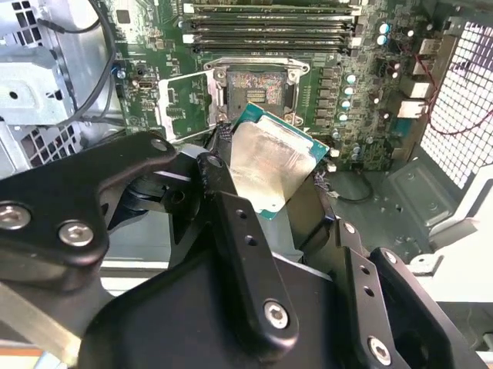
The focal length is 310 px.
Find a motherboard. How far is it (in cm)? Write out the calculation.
Position in the image: (327, 65)
Edges: (116, 85), (429, 85)
Size in pixels = 429 - 116 = 313 px
Physical size ~ 29.9 cm
Depth = focal length * physical size / size in pixels = 310 * 29.9 / 313 = 29.6 cm
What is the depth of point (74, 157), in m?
0.079
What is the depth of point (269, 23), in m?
0.272
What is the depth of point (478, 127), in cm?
22.3
